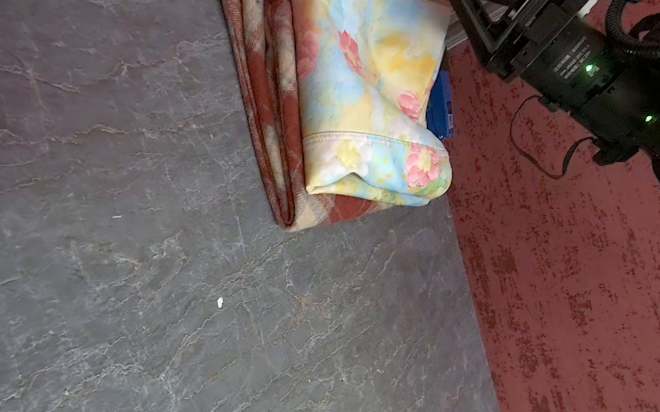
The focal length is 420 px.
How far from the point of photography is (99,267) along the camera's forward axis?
0.241m

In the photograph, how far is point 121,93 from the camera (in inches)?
11.32

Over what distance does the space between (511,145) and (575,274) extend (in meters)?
0.186

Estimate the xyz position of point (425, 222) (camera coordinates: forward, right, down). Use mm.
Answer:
(607, 119, 24)

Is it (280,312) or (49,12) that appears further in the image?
(280,312)

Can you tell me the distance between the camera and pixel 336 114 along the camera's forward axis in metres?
0.370

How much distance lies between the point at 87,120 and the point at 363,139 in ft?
0.726

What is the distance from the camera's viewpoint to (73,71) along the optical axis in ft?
0.860

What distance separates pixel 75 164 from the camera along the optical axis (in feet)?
0.807

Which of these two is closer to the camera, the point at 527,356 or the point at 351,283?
the point at 351,283

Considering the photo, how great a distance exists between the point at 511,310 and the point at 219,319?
0.526 meters

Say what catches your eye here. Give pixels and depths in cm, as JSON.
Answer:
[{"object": "floral skirt", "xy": [360, 70], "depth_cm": 41.8}]

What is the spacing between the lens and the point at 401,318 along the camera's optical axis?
50.3 cm

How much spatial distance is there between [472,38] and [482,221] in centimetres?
34.3

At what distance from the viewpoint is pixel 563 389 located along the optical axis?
25.97 inches

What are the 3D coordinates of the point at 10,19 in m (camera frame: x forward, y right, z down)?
(0.238, -0.199, -0.111)

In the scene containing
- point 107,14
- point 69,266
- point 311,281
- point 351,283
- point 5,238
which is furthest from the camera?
point 351,283

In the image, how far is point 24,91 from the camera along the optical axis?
0.764 feet
